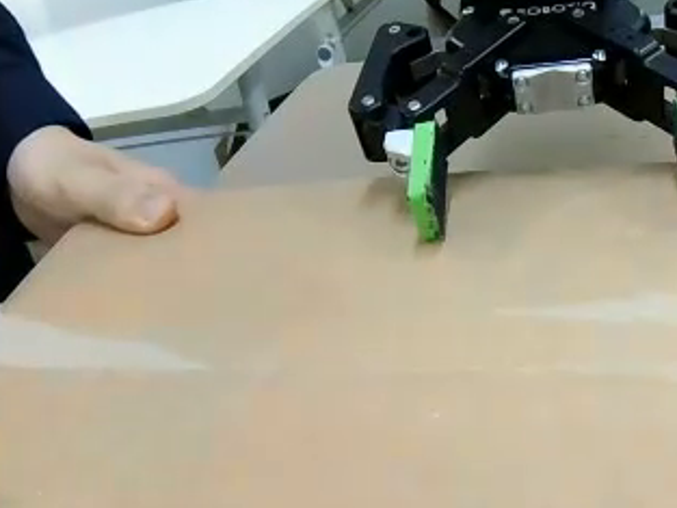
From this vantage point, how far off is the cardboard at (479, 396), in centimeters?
Approx. 19.8 centimeters
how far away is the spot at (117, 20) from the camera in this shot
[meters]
Approx. 1.405 meters
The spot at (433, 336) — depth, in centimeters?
Approx. 22.3 centimeters
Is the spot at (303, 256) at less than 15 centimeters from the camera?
No
